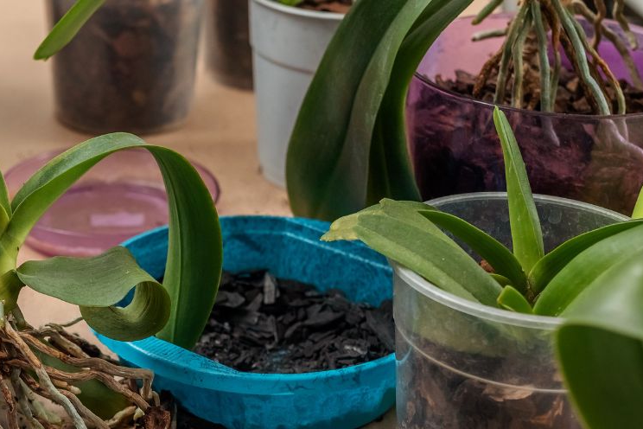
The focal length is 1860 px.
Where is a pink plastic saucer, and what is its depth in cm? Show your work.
Position in the image: (103, 204)
Edges: (31, 232), (216, 179)
Apparent size = √((216 - 31)² + (232 - 179)²) = 192 px
Physical size ≈ 12.4 cm
Distance from the camera = focal length · physical size / apparent size = 1860 · 12.4 / 192 = 120.1 cm
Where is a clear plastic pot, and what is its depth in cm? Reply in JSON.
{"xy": [494, 412], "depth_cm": 86.5}
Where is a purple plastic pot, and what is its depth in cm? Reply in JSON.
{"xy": [550, 137], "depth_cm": 98.9}
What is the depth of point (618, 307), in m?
0.668
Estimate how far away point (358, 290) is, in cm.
106.4
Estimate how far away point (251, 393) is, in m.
0.939
